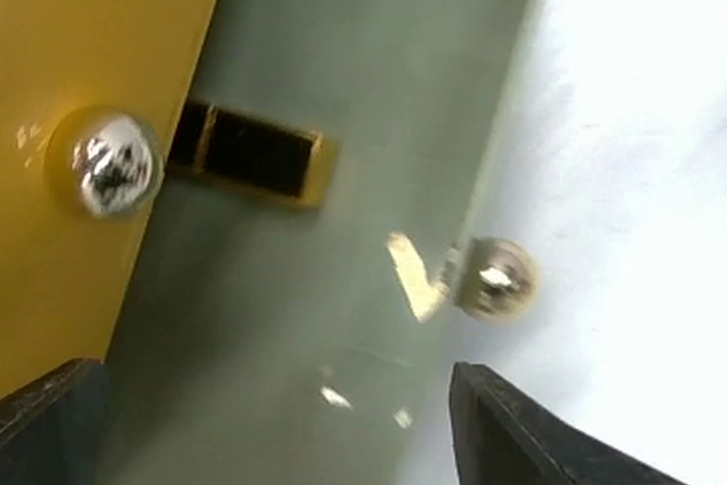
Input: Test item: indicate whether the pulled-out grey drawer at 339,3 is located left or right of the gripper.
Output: right
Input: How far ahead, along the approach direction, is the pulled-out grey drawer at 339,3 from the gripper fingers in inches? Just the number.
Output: 5.5
